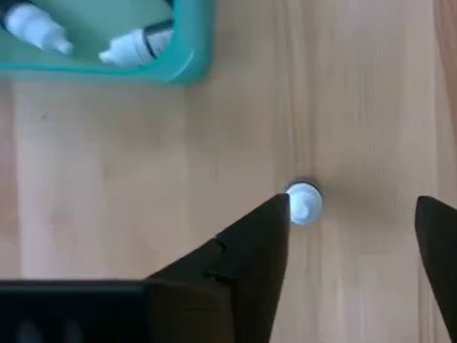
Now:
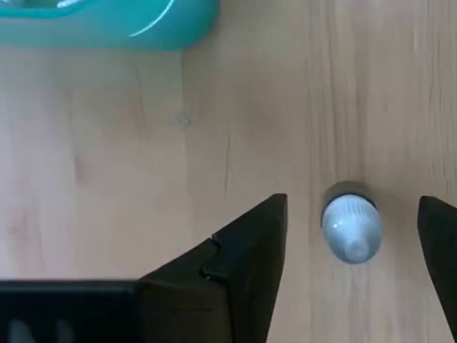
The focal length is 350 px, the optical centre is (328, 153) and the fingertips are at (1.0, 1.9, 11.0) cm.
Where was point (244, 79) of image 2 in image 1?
[230, 106]
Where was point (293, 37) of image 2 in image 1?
[265, 75]
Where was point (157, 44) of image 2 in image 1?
[171, 84]
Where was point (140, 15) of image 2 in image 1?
[168, 68]
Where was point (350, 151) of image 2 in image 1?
[305, 156]
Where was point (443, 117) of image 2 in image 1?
[369, 131]
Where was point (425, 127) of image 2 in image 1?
[357, 138]
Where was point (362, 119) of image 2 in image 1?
[313, 133]
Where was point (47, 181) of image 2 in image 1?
[80, 183]
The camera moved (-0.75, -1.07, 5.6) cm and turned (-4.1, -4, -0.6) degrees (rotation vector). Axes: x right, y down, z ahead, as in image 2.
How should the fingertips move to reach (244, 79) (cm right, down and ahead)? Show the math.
In image 1: (230, 106)
Lens distortion: small
Without the rotation = (230, 106) rotated by (4.1, 4, 0.6) degrees = (255, 80)
Shift in x = 255 - 244 = 11 px
Pixels from centre = 255 - 328 = -73 px
Depth = (focal length * move right - pixels from centre * move ahead) / shift = (350 * (-0.75) - (-73) * 5.6) / 11 = (-262.5 - (-408.8)) / 11 = 146.3 / 11 = 13.3 cm
Right of the camera = (x - centre x) * depth / focal length = (244 - 328) * 13.3 / 350 = -3.2 cm
Down from the camera = (y - centre y) * depth / focal length = (79 - 153) * 13.3 / 350 = -2.8 cm
From the fingertips = (right, down, depth) - fingertips = (-3.2, -2.8, 13.3) - (1.0, 1.9, 11.0) = (-4.2, -4.7, 2.3) cm
Is that point where the fingertips would close? no
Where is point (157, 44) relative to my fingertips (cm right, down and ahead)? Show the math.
In image 1: (171, 84)
Lens distortion: small
Without the rotation = (171, 84) rotated by (4.1, 4, 0.6) degrees = (198, 58)
Shift in x = 198 - 157 = 41 px
Pixels from centre = 198 - 328 = -130 px
Depth = (focal length * move right - pixels from centre * move ahead) / shift = (350 * (-0.75) - (-130) * 5.6) / 41 = (-262.5 - (-728)) / 41 = 465.5 / 41 = 11.4 cm
Right of the camera = (x - centre x) * depth / focal length = (157 - 328) * 11.4 / 350 = -5.6 cm
Down from the camera = (y - centre y) * depth / focal length = (44 - 153) * 11.4 / 350 = -3.6 cm
From the fingertips = (right, down, depth) - fingertips = (-5.6, -3.6, 11.4) - (1.0, 1.9, 11.0) = (-6.6, -5.5, 0.4) cm
Is that point where the fingertips would close? no
